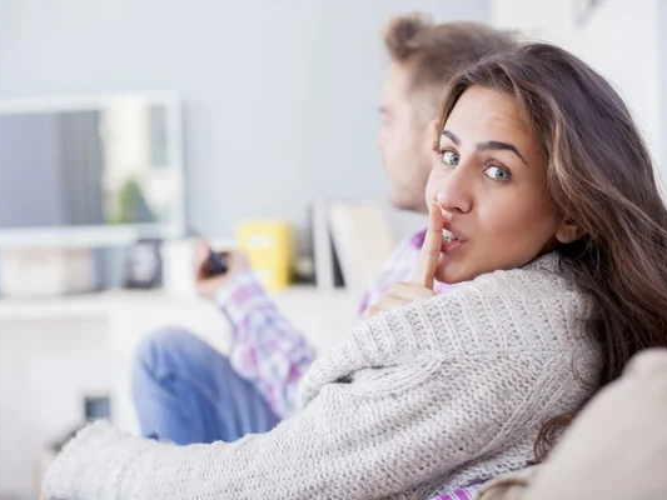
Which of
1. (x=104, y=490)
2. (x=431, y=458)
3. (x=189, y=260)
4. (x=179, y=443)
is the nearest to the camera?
(x=431, y=458)

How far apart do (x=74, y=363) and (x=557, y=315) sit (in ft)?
7.24

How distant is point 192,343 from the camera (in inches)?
54.7

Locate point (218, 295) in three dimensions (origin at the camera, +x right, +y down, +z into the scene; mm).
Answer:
(-197, 78, 1383)

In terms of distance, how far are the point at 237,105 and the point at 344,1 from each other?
0.47 m

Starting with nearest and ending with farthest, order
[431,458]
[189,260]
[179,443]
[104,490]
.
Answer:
[431,458]
[104,490]
[179,443]
[189,260]

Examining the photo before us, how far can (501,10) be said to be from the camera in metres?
2.34

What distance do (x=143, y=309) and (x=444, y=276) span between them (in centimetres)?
150

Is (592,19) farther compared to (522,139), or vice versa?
(592,19)

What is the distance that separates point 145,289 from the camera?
2493mm

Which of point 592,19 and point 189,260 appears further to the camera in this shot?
point 189,260

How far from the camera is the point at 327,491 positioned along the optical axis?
704 mm

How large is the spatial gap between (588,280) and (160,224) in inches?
75.2

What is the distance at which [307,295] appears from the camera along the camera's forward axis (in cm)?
216

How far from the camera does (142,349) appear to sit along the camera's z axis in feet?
4.40

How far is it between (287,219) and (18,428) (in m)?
1.12

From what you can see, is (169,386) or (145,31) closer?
(169,386)

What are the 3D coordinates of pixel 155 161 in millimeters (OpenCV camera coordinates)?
(-554, -275, 2521)

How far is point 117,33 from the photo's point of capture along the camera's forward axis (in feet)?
8.63

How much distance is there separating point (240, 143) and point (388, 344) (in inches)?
77.2

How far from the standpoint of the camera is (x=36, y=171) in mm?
2525

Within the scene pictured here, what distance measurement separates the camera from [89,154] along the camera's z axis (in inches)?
99.8

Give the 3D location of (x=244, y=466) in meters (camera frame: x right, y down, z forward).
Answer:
(-0.08, 0.20, 0.73)
